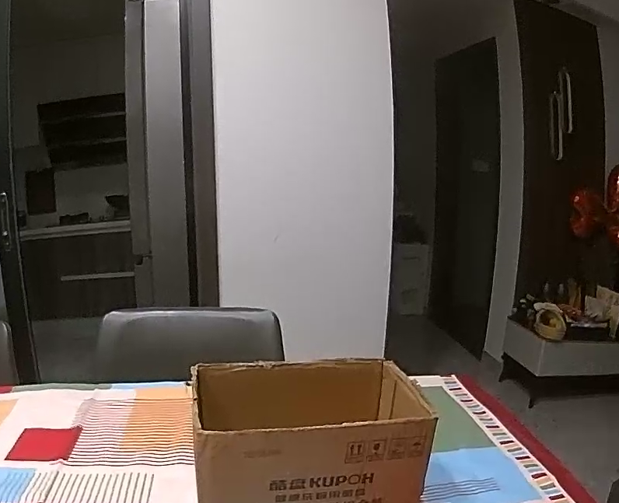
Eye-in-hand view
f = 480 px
- the open brown cardboard box near [306, 459] distance from viewpoint: 40 cm.
- depth at the spot at pixel [266, 105]: 150 cm.
- farther of the spot at pixel [449, 344] and the spot at pixel [80, 397]: The spot at pixel [449, 344].
